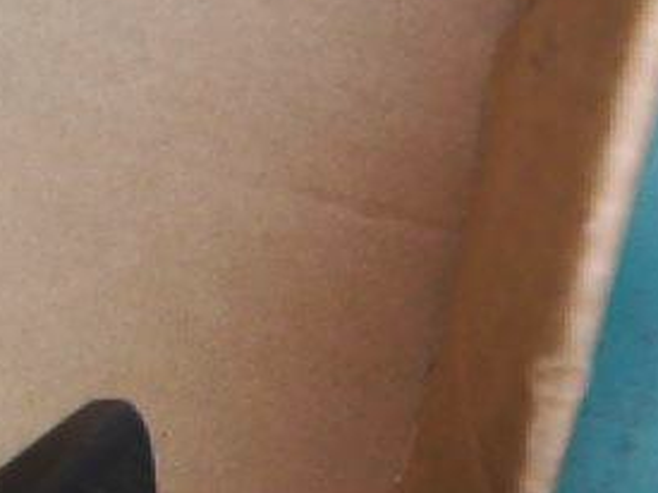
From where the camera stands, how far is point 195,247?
0.200 metres

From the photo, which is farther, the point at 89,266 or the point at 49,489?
the point at 89,266

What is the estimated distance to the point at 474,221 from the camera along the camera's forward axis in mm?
177

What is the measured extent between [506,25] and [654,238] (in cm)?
4.2

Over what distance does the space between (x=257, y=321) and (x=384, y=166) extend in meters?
0.034

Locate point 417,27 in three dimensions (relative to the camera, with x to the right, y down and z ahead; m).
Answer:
(0.014, -0.035, 0.189)

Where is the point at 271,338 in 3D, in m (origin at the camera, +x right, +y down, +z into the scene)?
(-0.009, 0.015, 0.201)

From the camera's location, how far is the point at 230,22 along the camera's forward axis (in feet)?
0.636

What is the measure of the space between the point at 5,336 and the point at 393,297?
0.213 ft

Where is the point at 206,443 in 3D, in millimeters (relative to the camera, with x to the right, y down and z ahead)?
(-20, 33, 205)

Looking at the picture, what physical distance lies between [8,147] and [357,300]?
62 mm

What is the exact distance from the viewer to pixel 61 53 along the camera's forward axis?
7.82 inches

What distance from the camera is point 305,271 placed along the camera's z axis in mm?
198

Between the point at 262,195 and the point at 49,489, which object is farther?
the point at 262,195

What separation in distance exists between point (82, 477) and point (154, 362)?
99mm

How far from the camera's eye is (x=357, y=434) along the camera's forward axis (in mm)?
201

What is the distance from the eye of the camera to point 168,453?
20.7 cm

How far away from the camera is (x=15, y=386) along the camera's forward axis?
208 millimetres

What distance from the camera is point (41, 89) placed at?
0.200 meters

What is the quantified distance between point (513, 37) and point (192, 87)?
0.175ft
